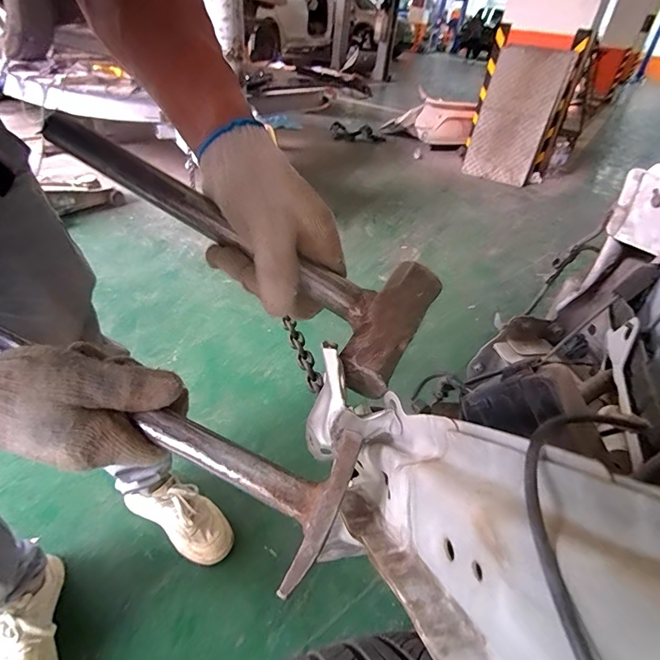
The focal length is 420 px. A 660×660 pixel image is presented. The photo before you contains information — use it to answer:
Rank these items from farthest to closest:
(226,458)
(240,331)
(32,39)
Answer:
(32,39)
(240,331)
(226,458)

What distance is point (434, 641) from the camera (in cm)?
16.8

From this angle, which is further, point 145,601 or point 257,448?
point 257,448

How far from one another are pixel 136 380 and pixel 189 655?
0.712 meters

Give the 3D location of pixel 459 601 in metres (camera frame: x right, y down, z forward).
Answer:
(0.054, 0.114, 0.177)

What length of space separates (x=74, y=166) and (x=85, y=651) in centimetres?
222.3

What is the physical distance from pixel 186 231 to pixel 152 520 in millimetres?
1420

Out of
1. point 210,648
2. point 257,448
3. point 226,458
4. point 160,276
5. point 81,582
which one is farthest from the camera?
point 160,276

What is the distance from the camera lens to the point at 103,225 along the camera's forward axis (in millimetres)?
1970

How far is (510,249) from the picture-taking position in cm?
245.2

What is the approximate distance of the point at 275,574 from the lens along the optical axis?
83.0 cm

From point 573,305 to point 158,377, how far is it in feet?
1.728

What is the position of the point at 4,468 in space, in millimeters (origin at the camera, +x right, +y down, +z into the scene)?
(-736, 313, 953)

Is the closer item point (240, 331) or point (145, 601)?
point (145, 601)

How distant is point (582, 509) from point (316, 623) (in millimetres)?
804

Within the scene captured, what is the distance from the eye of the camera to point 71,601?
789 millimetres

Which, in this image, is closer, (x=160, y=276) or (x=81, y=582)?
(x=81, y=582)

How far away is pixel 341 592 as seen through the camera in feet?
2.740

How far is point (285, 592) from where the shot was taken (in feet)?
0.760

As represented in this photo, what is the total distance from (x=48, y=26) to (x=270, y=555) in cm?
264.9

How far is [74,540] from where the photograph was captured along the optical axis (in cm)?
86.2

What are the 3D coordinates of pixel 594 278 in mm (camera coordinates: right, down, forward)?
(326, -63, 520)

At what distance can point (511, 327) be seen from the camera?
1.893 ft
